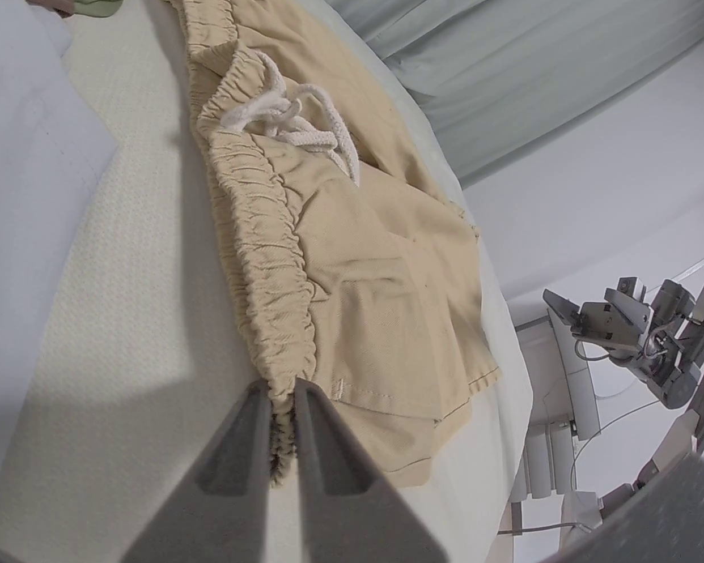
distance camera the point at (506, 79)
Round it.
131 centimeters.

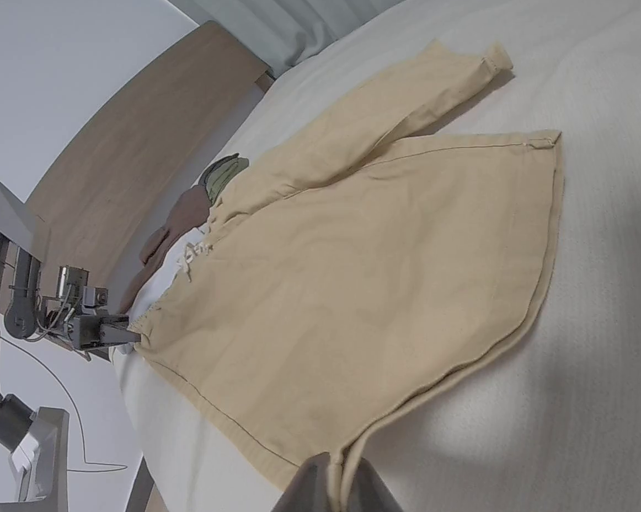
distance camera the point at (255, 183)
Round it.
36 centimeters.

